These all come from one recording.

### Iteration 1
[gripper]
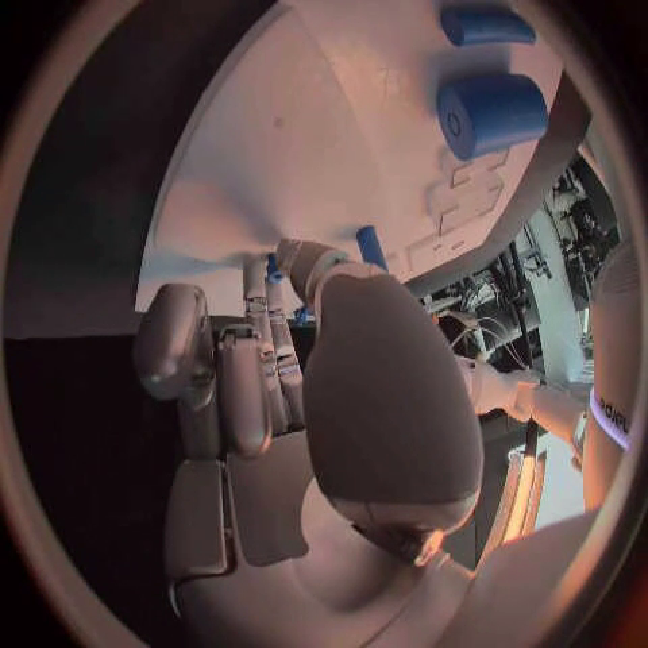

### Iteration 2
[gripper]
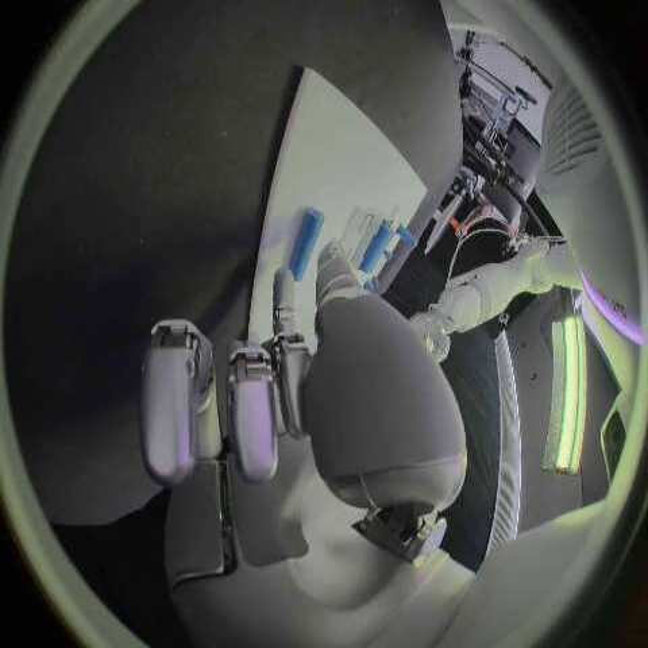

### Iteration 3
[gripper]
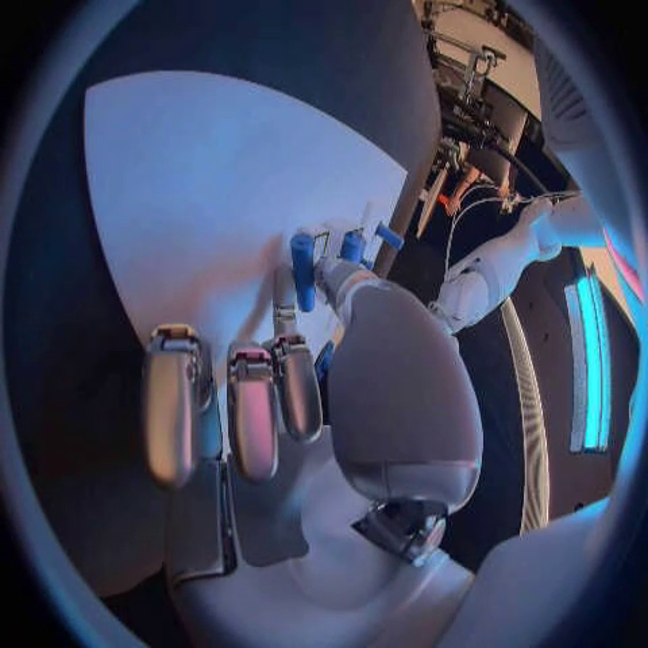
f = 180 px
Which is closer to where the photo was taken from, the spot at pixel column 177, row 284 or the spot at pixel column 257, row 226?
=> The spot at pixel column 177, row 284
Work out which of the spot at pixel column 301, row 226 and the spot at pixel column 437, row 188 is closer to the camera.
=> The spot at pixel column 301, row 226
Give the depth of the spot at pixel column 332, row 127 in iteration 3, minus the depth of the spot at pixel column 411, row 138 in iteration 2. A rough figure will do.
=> -63 mm
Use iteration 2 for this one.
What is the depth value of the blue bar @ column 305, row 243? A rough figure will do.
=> Approx. 133 mm
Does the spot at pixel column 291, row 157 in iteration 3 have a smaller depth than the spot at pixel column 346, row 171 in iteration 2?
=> Yes
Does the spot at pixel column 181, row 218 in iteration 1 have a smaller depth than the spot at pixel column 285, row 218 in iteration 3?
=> Yes
